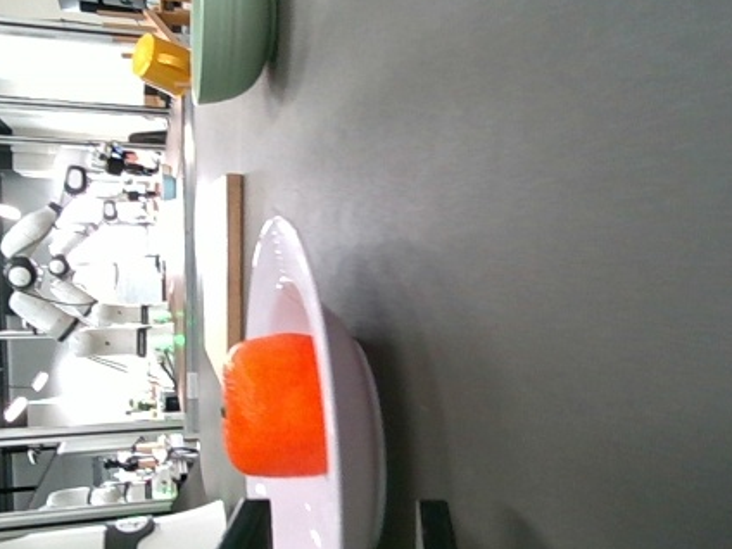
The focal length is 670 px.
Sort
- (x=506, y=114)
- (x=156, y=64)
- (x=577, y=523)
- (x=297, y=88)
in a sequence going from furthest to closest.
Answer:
(x=156, y=64), (x=297, y=88), (x=506, y=114), (x=577, y=523)

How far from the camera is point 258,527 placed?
0.147 meters

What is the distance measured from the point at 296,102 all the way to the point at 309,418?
0.793 ft

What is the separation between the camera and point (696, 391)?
11.4cm

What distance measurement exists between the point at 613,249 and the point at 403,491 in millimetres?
144

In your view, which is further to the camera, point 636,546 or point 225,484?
point 225,484

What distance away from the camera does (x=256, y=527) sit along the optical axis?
0.146 metres

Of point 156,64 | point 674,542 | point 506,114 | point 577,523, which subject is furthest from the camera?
point 156,64

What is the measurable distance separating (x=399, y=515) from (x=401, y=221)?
110mm

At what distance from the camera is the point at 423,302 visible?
0.230 meters

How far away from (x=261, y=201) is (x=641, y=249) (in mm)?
466

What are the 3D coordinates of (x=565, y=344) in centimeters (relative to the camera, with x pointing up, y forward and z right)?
(-1.6, 15.2, 4.6)

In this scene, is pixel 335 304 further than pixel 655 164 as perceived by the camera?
Yes

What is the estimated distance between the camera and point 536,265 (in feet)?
0.537

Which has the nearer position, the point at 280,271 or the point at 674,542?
the point at 674,542

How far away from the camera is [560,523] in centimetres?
15.1

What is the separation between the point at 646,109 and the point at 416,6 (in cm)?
13.6

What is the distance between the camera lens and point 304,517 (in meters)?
0.336

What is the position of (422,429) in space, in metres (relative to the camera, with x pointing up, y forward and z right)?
(-0.054, 0.229, 0.019)

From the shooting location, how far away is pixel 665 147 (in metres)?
0.123

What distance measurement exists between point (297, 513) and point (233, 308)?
1.254 ft

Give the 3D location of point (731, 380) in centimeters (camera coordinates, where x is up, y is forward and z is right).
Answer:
(-1.7, 10.8, 6.0)

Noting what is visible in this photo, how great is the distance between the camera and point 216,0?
46.4 centimetres
